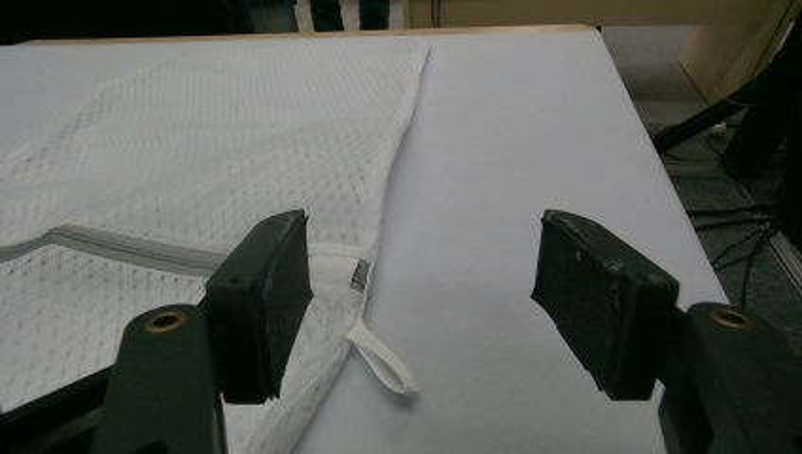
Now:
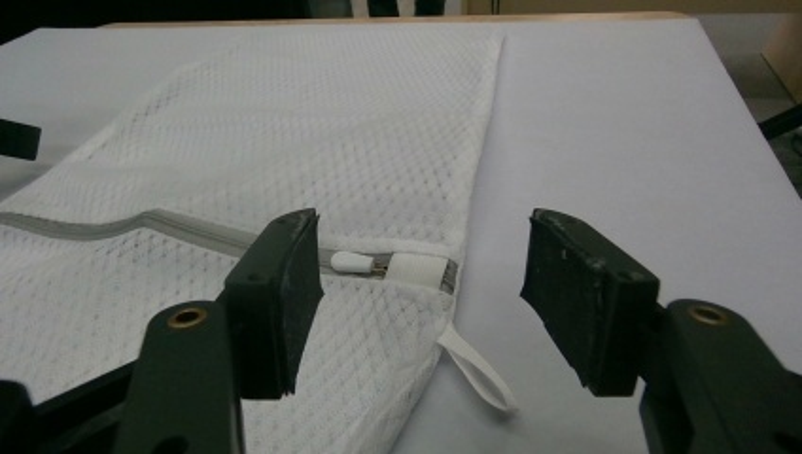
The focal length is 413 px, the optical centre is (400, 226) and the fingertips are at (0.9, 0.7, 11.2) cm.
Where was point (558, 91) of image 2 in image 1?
[475, 99]
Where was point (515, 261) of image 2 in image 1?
[424, 259]
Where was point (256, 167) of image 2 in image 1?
[176, 179]
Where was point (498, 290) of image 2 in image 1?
[407, 287]
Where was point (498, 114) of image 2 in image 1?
[418, 121]
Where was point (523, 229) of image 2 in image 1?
[435, 230]
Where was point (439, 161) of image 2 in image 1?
[354, 166]
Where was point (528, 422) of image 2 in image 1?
[429, 405]
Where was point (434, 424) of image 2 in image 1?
[340, 414]
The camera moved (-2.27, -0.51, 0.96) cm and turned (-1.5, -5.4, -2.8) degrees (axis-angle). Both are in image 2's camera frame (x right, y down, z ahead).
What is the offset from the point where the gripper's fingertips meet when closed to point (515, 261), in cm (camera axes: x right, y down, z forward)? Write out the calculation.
Match in image 1: (424, 259)
Lens distortion: small
Corrected for the turn = (424, 259) rotated by (1.5, 5.4, 2.8) degrees = (462, 251)
Disparity in x = 462 - 515 = -53 px
Pixels from centre = 462 - 400 = 62 px
Depth = (focal length × move right - pixels from centre × move ahead) / disparity = (413 × (-2.27) - 62 × 0.96) / (-53) = (-937.51 - 59.52) / (-53) = -997.03 / (-53) = 18.8 cm
Right of the camera = (x - centre x) × depth / focal length = (515 - 400) × 18.8 / 413 = 5.2 cm
Down from the camera = (y - centre y) × depth / focal length = (261 - 226) × 18.8 / 413 = 1.6 cm
Offset = (right, down, depth) - fingertips = (5.2, 1.6, 18.8) - (0.9, 0.7, 11.2) = (4.3, 0.9, 7.6) cm
Would the fingertips close on that exact spot? no
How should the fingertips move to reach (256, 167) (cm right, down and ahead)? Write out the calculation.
Match in image 1: (176, 179)
Lens distortion: small
Corrected for the turn = (176, 179) rotated by (1.5, 5.4, 2.8) degrees = (226, 161)
Disparity in x = 226 - 256 = -30 px
Pixels from centre = 226 - 400 = -174 px
Depth = (focal length × move right - pixels from centre × move ahead) / disparity = (413 × (-2.27) - (-174) × 0.96) / (-30) = (-937.51 - (-167.04)) / (-30) = -770.47 / (-30) = 25.7 cm
Right of the camera = (x - centre x) × depth / focal length = (256 - 400) × 25.7 / 413 = -9.0 cm
Down from the camera = (y - centre y) × depth / focal length = (167 - 226) × 25.7 / 413 = -3.7 cm
Offset = (right, down, depth) - fingertips = (-9.0, -3.7, 25.7) - (0.9, 0.7, 11.2) = (-9.9, -4.4, 14.5) cm
Would the fingertips close on that exact spot? no
